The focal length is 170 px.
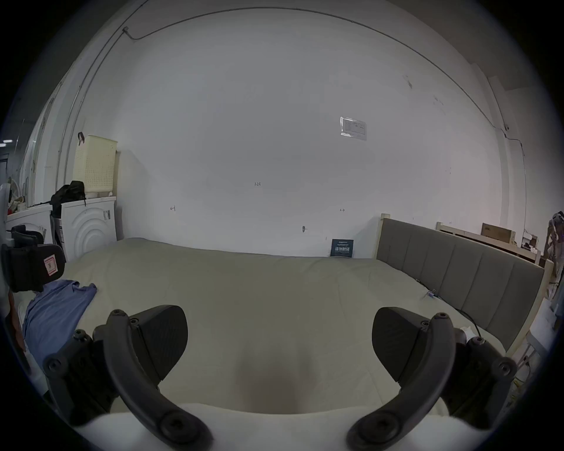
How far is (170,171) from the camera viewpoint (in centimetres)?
101.8

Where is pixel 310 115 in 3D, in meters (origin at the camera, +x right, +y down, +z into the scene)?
(0.199, -0.789, 1.012)

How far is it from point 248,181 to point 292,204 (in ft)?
1.090

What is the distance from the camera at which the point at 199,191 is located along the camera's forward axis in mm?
1060

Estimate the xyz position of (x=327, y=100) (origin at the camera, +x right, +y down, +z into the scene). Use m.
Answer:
(0.342, -0.944, 0.993)

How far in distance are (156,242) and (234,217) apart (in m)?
0.662

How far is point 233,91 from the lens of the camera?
93.9 centimetres

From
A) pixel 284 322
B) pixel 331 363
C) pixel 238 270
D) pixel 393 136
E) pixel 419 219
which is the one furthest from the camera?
pixel 419 219

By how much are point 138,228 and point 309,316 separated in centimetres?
144.7

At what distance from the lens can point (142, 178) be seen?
1007 millimetres

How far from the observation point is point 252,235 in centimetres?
112.9

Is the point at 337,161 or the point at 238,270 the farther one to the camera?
the point at 337,161

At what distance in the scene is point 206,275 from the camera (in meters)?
0.699

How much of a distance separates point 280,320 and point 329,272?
46.2 cm

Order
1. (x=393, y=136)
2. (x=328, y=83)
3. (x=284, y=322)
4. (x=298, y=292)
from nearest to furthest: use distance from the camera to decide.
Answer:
1. (x=284, y=322)
2. (x=298, y=292)
3. (x=328, y=83)
4. (x=393, y=136)

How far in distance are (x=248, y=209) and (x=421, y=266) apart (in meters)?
1.094

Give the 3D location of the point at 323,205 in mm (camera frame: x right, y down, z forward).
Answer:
(285, -141, 1128)

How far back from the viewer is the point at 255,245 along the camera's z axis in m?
1.141

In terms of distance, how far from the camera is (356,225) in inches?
45.82

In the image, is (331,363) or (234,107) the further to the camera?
(234,107)

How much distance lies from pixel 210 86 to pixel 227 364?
1.588 meters

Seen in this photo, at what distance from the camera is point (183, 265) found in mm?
765
